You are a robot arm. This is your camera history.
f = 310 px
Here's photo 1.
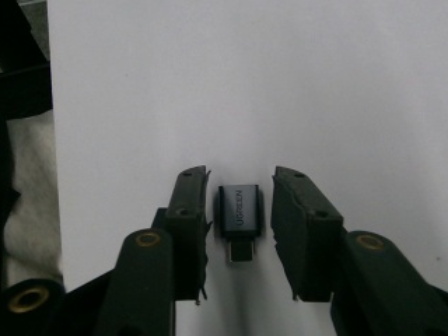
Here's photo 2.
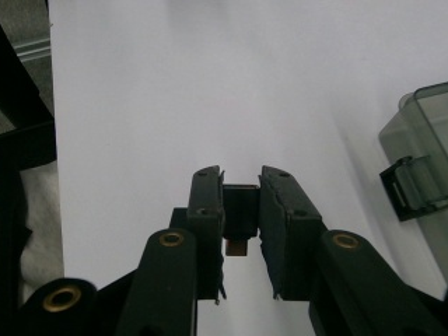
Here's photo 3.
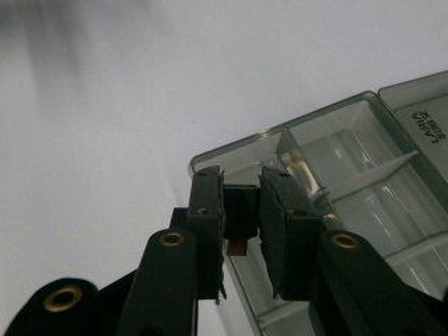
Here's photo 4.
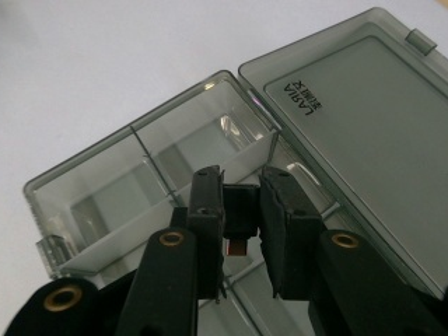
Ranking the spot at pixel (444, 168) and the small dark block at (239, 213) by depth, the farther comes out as the spot at pixel (444, 168).
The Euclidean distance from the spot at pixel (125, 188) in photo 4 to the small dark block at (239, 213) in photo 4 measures 131 mm.
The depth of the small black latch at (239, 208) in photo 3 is 85 mm.
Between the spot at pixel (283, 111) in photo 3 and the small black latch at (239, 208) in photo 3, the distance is 178 mm.
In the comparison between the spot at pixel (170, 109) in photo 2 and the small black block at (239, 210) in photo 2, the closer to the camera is the small black block at (239, 210) in photo 2.
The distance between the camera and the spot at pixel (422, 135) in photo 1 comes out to 120 mm.
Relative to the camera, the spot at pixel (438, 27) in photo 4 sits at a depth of 236 mm.
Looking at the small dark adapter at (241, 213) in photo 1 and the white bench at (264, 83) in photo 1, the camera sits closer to the small dark adapter.
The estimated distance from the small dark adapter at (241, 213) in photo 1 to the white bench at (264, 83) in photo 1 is 56 mm.
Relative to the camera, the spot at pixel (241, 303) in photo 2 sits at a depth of 152 mm.
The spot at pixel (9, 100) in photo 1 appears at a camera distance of 306 mm.
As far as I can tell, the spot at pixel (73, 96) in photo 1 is 126 mm from the camera.
